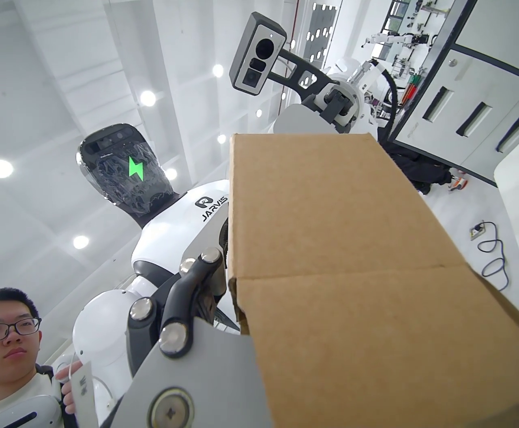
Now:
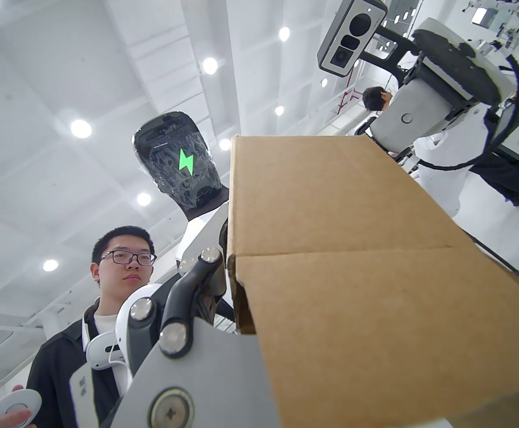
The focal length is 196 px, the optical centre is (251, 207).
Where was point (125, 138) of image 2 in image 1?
[55, 173]
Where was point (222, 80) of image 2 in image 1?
[162, 112]
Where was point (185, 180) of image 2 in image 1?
[136, 186]
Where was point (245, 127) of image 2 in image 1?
[190, 156]
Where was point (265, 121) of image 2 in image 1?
[209, 149]
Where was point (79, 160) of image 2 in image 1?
out of view
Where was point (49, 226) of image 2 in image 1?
out of view
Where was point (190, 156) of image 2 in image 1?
[140, 163]
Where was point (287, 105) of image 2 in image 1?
[229, 133]
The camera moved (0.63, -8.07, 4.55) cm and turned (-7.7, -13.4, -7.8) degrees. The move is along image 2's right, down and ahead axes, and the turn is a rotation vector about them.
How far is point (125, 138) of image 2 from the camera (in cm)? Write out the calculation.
Same point in image 1: (55, 173)
Lens distortion: too large to triangulate
Depth by eye ≈ 321.4 cm
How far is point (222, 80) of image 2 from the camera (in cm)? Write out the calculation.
Same point in image 1: (162, 112)
Lens distortion: small
With the camera's turn undone = (162, 112) rotated by (7.7, 13.4, 7.8) degrees = (223, 77)
Shift in y = 77 - 80 = -3 px, too small to triangulate
Depth by eye ≈ 361.2 cm
